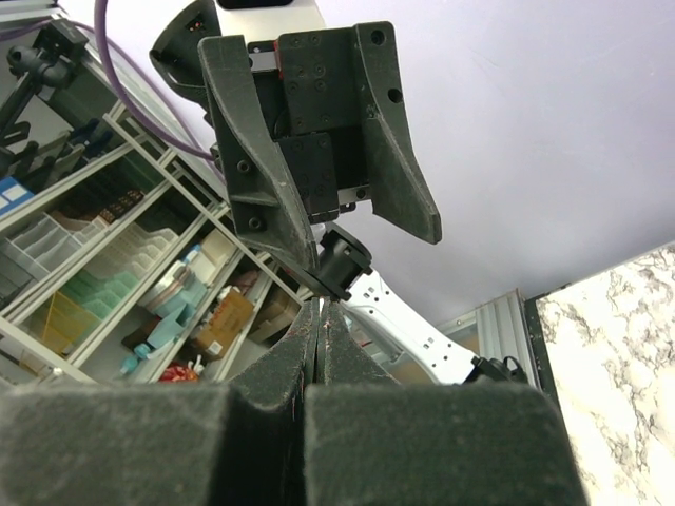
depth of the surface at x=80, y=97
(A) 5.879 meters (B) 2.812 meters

B

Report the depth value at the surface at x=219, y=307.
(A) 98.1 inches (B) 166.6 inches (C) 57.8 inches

A

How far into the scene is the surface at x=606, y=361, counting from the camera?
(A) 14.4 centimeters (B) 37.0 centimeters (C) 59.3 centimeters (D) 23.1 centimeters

C

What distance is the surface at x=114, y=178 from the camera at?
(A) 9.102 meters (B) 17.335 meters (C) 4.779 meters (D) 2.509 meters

D

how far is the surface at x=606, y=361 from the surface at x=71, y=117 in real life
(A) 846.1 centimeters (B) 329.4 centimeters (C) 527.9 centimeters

B

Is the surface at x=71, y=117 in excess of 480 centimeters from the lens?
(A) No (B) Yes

A

